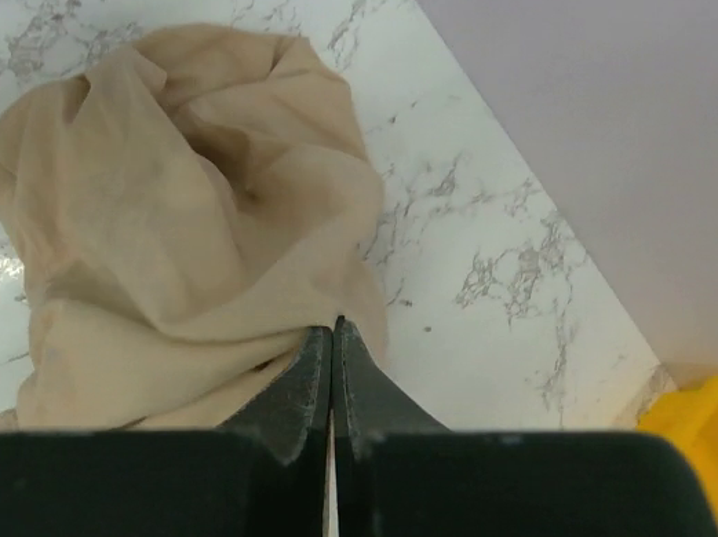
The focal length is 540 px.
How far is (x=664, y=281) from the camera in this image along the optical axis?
0.439 meters

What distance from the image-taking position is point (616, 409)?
1.528 feet

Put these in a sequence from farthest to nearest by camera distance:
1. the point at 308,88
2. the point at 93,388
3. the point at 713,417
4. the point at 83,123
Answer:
the point at 713,417
the point at 308,88
the point at 83,123
the point at 93,388

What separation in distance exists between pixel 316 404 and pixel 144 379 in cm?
19.1

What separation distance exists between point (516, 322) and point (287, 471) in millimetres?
425

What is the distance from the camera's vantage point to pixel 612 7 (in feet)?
1.135

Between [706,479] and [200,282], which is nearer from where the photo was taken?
[200,282]

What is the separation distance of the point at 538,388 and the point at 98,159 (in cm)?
36.2

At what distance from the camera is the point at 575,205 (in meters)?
0.465

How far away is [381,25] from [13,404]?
1.278 feet

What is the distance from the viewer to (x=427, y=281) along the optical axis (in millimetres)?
424

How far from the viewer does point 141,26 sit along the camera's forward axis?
379 millimetres

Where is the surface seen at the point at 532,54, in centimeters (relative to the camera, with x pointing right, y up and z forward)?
(13.2, 16.4, 41.2)

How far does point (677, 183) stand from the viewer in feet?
1.254

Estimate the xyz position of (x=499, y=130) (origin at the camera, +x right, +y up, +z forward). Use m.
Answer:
(0.123, 0.122, 0.475)

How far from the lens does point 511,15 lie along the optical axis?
1.332ft

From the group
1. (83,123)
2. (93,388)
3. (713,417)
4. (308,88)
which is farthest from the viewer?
(713,417)

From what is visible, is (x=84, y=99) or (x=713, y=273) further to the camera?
(x=713, y=273)

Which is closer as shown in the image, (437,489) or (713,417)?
(437,489)

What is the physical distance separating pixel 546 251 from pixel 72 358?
0.373 m

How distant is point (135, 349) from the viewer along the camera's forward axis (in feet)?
0.836

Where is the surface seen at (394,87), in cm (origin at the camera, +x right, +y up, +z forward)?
(3.0, 15.0, 44.5)

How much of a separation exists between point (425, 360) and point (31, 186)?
28.7cm
